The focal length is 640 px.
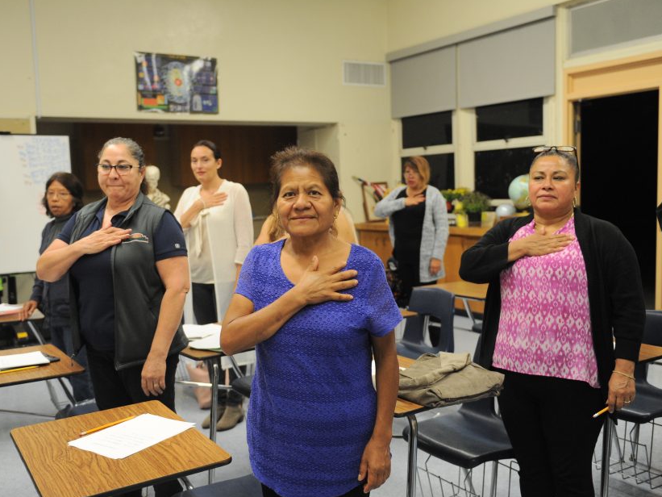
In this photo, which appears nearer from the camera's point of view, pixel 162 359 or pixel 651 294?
pixel 162 359

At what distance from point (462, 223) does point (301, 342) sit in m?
5.47

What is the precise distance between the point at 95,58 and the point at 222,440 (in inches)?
166

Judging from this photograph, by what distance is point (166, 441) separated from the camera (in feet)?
5.55

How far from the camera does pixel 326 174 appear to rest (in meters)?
1.50

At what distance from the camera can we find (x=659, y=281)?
542cm

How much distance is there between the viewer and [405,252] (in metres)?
5.09

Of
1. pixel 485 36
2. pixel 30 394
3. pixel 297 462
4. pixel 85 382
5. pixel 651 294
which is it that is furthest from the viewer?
pixel 485 36

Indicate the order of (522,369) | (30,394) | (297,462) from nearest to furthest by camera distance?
(297,462) < (522,369) < (30,394)

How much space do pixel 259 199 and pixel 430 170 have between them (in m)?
2.73

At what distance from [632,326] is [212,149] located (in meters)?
2.56

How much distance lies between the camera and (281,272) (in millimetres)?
1498

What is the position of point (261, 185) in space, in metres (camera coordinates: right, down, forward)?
(-1.00, -0.91, 9.17)

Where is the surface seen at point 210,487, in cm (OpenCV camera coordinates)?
(-37, 73, 191)

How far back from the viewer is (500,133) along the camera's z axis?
676 centimetres

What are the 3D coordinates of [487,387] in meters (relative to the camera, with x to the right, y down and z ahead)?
(0.50, 0.45, 2.06)

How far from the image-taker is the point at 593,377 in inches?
77.6

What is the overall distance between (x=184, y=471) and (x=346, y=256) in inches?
25.4

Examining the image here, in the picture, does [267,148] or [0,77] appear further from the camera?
[267,148]

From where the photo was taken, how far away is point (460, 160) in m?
7.18

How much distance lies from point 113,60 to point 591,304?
5.48m

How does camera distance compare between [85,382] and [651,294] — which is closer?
[85,382]

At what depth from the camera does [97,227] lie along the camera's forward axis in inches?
90.8
